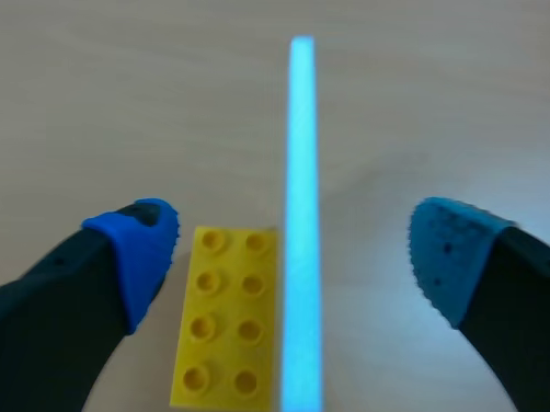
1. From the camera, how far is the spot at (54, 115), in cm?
20.8 cm
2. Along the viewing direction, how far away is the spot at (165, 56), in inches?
9.1 in
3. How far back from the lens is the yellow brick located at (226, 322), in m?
0.135 m
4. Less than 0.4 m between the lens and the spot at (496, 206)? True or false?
true
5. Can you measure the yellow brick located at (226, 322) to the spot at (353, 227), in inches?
3.0 in
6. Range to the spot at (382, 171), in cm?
20.2 cm
